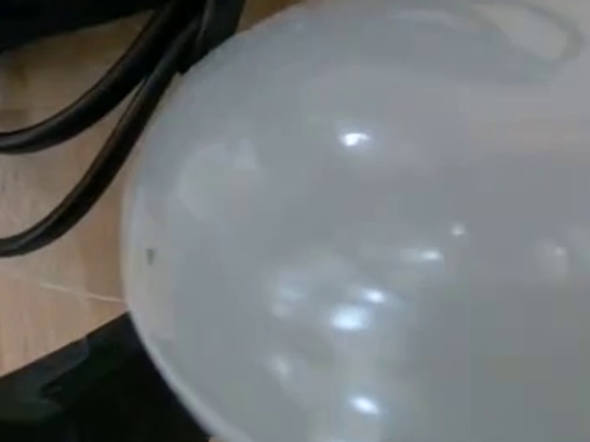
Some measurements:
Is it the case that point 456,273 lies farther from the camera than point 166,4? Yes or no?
no

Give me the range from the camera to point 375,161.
roughly 0.072 meters

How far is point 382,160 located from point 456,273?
roughly 0.018 meters

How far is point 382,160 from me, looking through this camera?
roughly 0.072 meters

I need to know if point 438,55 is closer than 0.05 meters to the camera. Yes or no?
no

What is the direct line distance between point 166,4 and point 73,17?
roughly 0.013 meters

